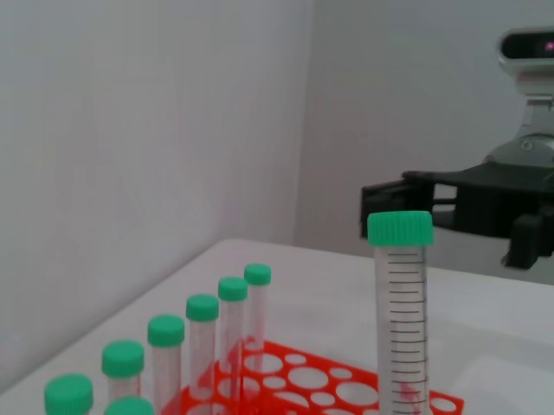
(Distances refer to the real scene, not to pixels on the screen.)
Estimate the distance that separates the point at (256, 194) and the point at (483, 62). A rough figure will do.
51 centimetres

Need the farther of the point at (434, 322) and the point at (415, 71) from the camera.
The point at (415, 71)

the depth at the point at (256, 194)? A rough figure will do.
95 centimetres

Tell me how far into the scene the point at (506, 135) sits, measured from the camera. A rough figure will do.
104 centimetres

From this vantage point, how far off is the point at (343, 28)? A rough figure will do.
109 centimetres

